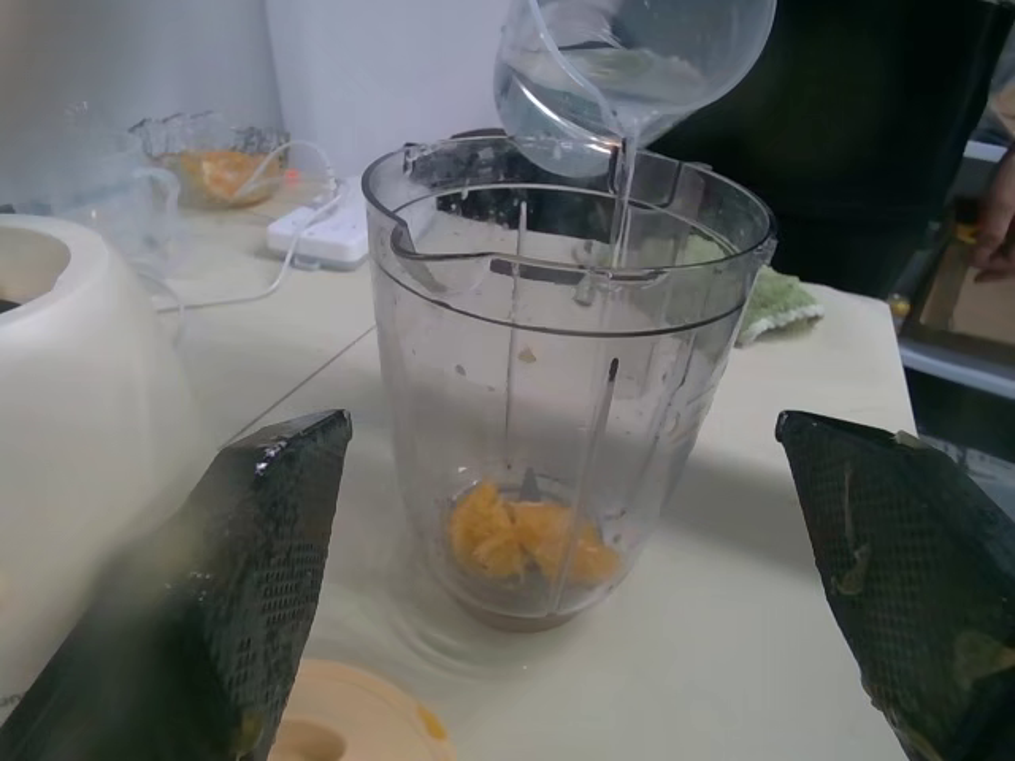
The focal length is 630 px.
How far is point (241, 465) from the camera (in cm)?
7.0
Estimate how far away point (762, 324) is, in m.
0.48
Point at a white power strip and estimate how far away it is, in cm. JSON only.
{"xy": [333, 244], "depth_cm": 51.8}
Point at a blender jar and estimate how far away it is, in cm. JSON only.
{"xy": [579, 419], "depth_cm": 17.5}
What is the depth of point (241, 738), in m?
0.06
